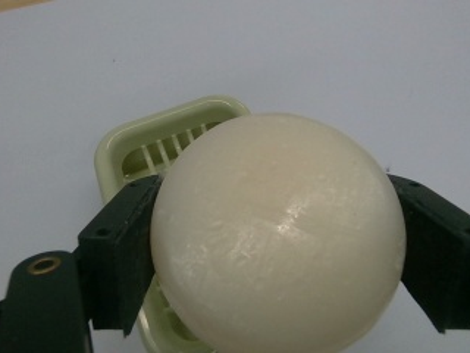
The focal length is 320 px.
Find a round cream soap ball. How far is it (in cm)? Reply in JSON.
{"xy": [278, 231], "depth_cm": 6.9}
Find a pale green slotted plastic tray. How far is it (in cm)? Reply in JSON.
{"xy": [140, 147], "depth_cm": 17.3}
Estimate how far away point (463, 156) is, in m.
0.195
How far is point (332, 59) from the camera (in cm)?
23.2
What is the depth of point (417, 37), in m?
0.242
